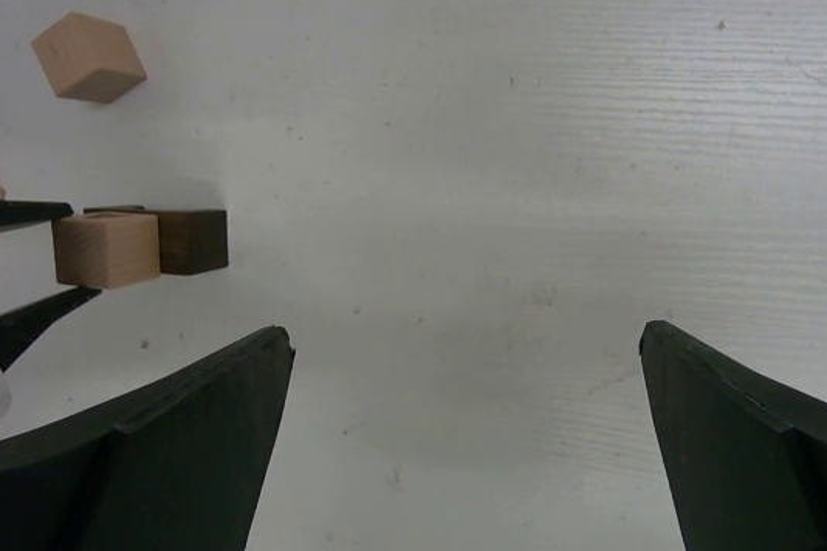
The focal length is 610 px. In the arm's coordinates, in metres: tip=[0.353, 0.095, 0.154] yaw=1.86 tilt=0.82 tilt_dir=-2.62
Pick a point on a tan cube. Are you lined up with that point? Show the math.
Tan cube: at (85, 53)
Going straight down, the gripper lands at: (545, 279)
Error right in the picture ≈ -0.207 m
Error up in the picture ≈ 0.107 m
Picture right, in the arm's axes = (cos(yaw), sin(yaw)) = (cos(1.86), sin(1.86)) = (-0.285, 0.958)
Picture up, in the arm's axes = (-sin(yaw), cos(yaw)) = (-0.958, -0.285)
Move = error right * picture right + error up * picture up = -0.207 * (-0.285, 0.958) + 0.107 * (-0.958, -0.285) = (-0.044, -0.229) m
Target = tip + move = (0.353, 0.095) + (-0.044, -0.229) = (0.309, -0.134) m
Distance to move = sqrt((-0.044)^2 + (-0.229)^2) = 0.233 m
Lined up (within 0.02 m)? 0.233 >= 0.02, so no
